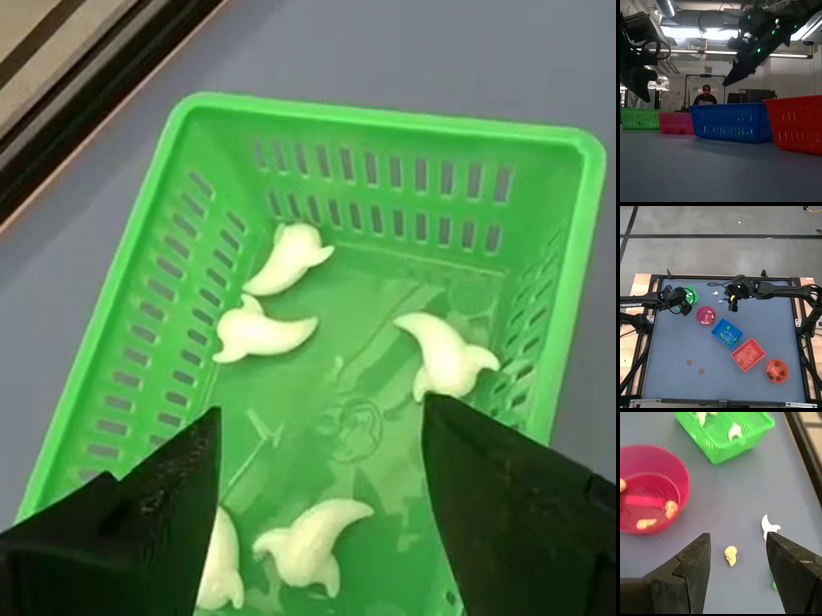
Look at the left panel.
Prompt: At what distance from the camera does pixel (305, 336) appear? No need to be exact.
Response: About 8 inches from the camera.

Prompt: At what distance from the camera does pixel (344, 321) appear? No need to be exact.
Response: About 8 inches from the camera.

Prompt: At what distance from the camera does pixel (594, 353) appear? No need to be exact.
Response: About 7 inches from the camera.

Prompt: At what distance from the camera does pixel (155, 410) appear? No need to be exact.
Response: About 7 inches from the camera.

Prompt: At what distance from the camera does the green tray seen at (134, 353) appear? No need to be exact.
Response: About 7 inches from the camera.

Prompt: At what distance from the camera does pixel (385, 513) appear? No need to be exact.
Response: About 7 inches from the camera.

